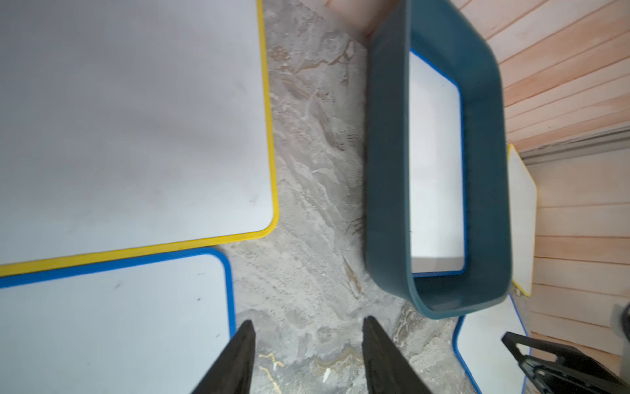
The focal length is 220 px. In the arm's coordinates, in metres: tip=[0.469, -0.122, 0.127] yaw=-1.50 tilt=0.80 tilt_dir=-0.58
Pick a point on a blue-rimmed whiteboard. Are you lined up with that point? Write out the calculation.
Blue-rimmed whiteboard: at (130, 324)
Going straight down, the gripper lands at: (240, 282)
Error right in the picture: about -0.072 m
Error up in the picture: about -0.018 m
Picture right, in the arm's axes = (cos(yaw), sin(yaw)) = (cos(-1.50), sin(-1.50)) = (0.071, -0.997)
Picture up, in the arm's axes = (-sin(yaw), cos(yaw)) = (0.997, 0.071)
Move = error right * picture right + error up * picture up = -0.072 * (0.071, -0.997) + (-0.018) * (0.997, 0.071) = (-0.023, 0.071) m
Target = tip + move = (0.469, -0.122) + (-0.023, 0.071) = (0.446, -0.051) m
Distance to move = sqrt((-0.023)^2 + 0.071^2) = 0.075 m
Lined up (within 0.02 m)? 0.075 >= 0.02, so no
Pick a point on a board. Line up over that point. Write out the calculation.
Board: at (136, 146)
Going straight down, the gripper lands at: (240, 282)
Error right in the picture: about -0.078 m
Error up in the picture: about 0.096 m
Picture right, in the arm's axes = (cos(yaw), sin(yaw)) = (cos(-1.50), sin(-1.50)) = (0.071, -0.997)
Picture up, in the arm's axes = (-sin(yaw), cos(yaw)) = (0.997, 0.071)
Move = error right * picture right + error up * picture up = -0.078 * (0.071, -0.997) + 0.096 * (0.997, 0.071) = (0.090, 0.085) m
Target = tip + move = (0.469, -0.122) + (0.090, 0.085) = (0.559, -0.037) m
Distance to move = sqrt(0.090^2 + 0.085^2) = 0.124 m
Lined up already (within 0.02 m)? 0.124 >= 0.02, so no
